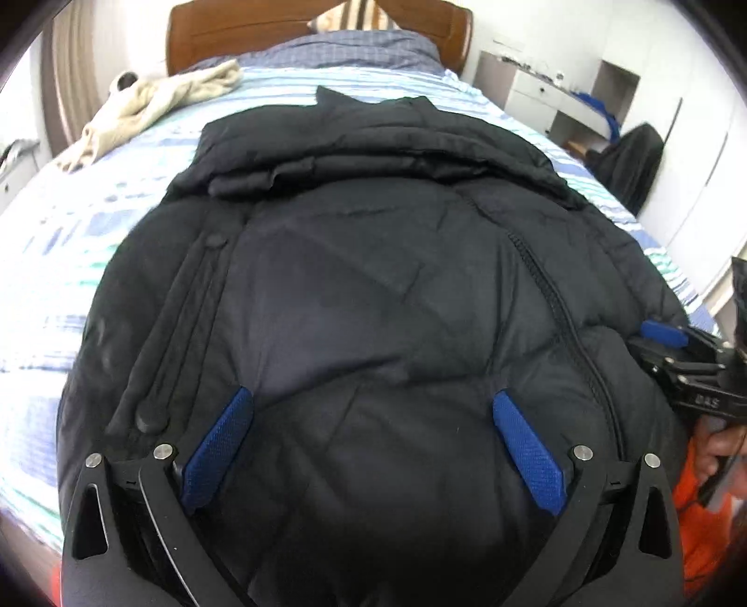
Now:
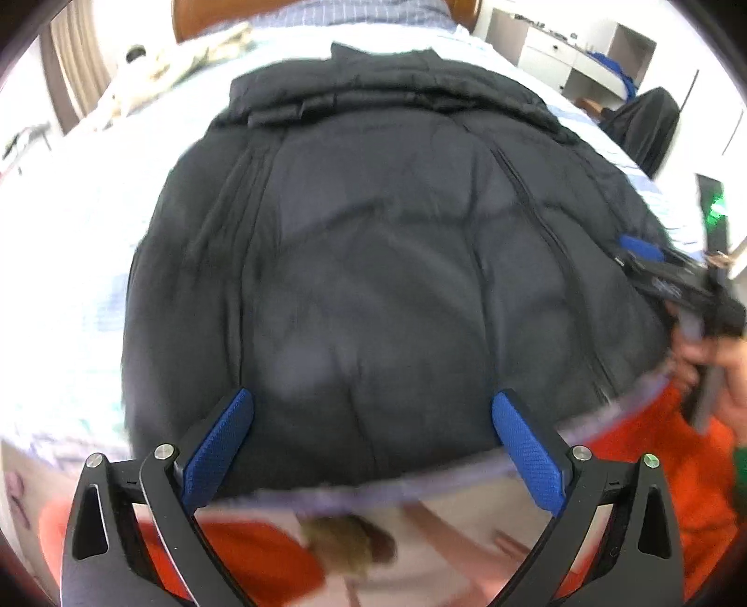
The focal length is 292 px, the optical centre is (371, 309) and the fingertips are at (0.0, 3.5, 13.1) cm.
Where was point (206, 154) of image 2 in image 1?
[152, 239]
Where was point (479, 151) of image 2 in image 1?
[500, 245]
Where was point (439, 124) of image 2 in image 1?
[446, 203]
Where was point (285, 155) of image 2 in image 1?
[247, 248]
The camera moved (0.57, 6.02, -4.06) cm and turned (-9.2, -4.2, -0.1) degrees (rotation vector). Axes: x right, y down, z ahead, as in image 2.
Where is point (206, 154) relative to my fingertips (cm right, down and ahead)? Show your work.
In image 1: (152, 239)
Lens distortion: too large to triangulate
Estimated depth: about 18.6 cm
Right of the camera: about -13.7 cm
Down from the camera: about -12.8 cm
From the fingertips = (right, down, depth) - fingertips = (-13.7, -12.8, 18.6) - (0.0, 3.5, 13.1) = (-13.7, -16.3, 5.5) cm
Would closing now pinch that exact spot? no
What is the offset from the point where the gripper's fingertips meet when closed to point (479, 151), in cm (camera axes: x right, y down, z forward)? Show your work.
In image 1: (500, 245)
Lens distortion: too large to triangulate
Estimated depth: about 17.6 cm
Right of the camera: about 7.7 cm
Down from the camera: about -11.3 cm
From the fingertips = (right, down, depth) - fingertips = (7.7, -11.3, 17.6) - (0.0, 3.5, 13.1) = (7.7, -14.8, 4.5) cm
Would closing now pinch that exact spot? no
